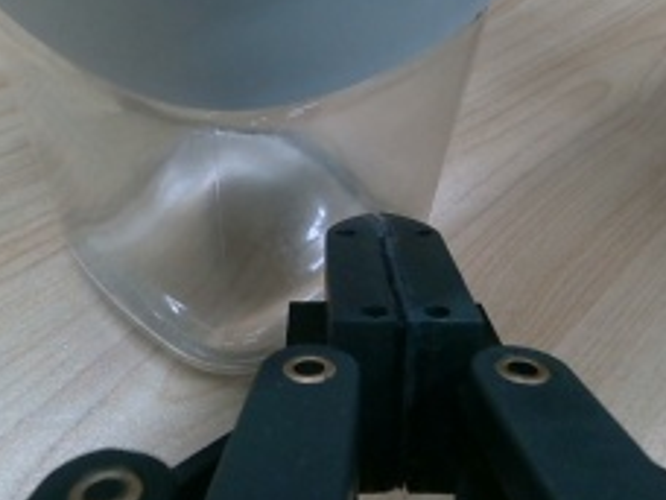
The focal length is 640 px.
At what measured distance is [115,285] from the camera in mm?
211

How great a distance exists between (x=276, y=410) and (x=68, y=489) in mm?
21

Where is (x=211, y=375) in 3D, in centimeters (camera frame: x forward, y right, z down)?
(19.9, -3.8, 3.9)

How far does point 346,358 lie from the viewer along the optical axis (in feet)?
0.26

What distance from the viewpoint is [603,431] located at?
0.06 meters

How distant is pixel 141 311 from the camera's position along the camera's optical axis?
20.7 centimetres

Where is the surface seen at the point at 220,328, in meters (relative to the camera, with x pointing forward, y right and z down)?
(0.213, -0.038, 0.026)

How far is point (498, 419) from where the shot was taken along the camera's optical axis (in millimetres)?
67

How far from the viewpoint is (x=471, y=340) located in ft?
0.28

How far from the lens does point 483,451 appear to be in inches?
3.01

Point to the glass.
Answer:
(208,247)

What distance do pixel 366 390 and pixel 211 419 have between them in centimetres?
11.4

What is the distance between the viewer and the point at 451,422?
8.7 cm

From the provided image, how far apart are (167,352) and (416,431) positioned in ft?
0.43

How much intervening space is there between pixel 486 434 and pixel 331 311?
27 millimetres
